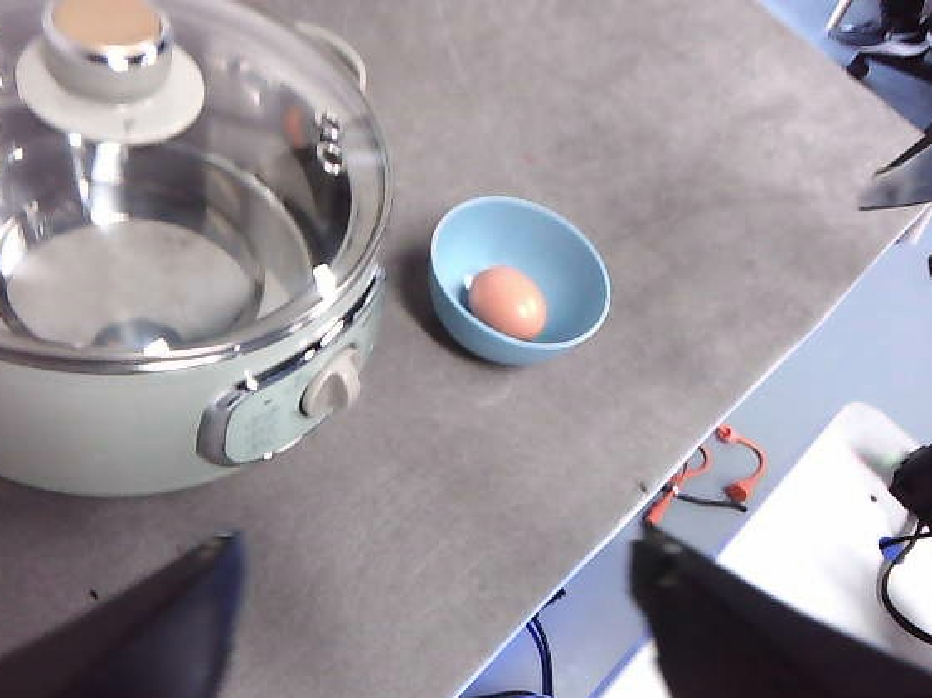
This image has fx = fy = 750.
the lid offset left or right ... left 6 inches
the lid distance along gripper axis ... 13 inches
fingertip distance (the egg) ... 14 inches
